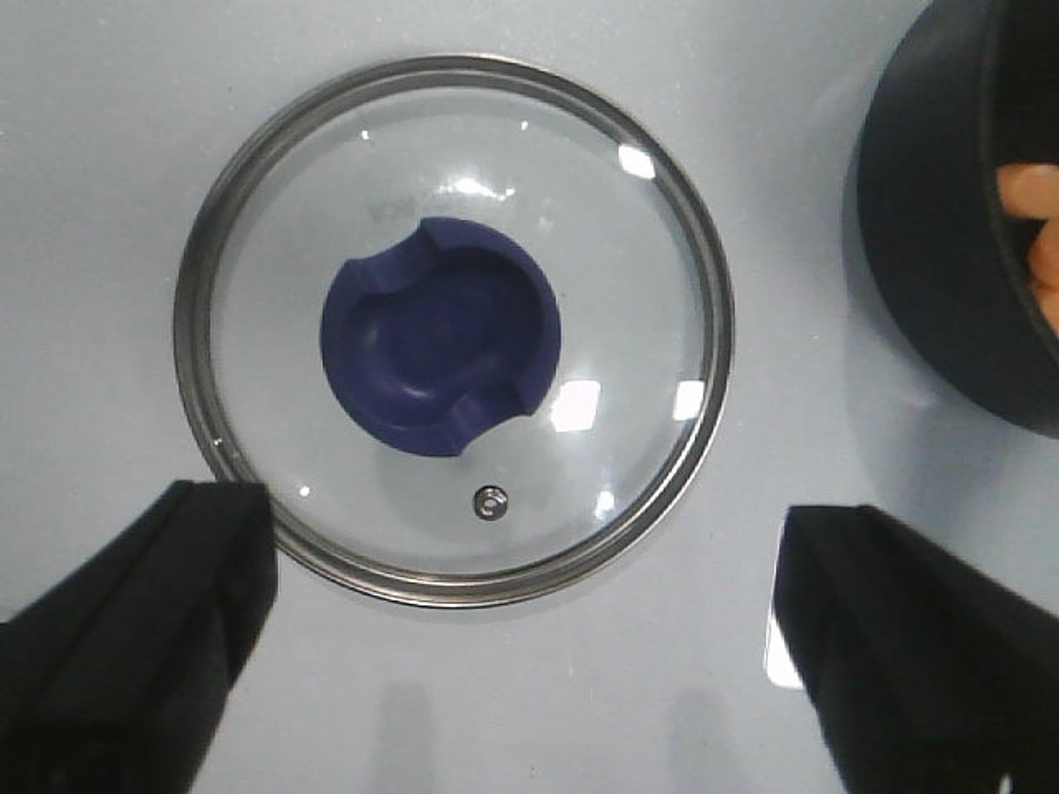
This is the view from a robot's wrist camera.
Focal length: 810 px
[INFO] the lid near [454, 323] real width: 17 centimeters
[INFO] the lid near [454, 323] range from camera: 21 centimeters
